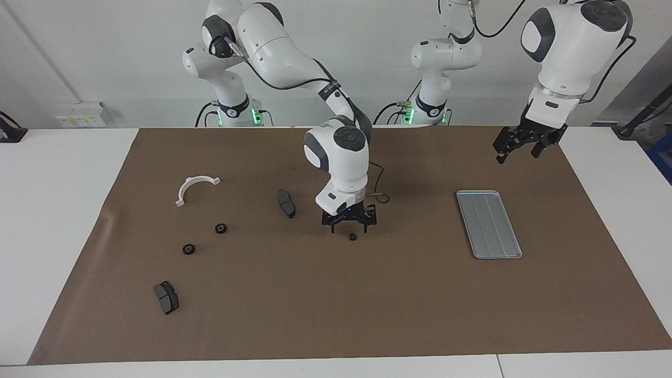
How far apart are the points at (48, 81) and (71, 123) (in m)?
0.239
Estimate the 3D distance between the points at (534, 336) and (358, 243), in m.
0.508
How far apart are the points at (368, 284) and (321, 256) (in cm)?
15.7
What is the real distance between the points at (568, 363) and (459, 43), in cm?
98.0
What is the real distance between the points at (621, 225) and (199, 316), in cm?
128.8
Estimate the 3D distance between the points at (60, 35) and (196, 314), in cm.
157.4
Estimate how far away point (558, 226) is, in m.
1.014
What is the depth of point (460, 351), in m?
0.791
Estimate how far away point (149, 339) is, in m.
0.796
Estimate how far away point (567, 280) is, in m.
0.909
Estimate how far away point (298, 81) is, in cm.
77.8
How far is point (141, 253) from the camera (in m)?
0.928
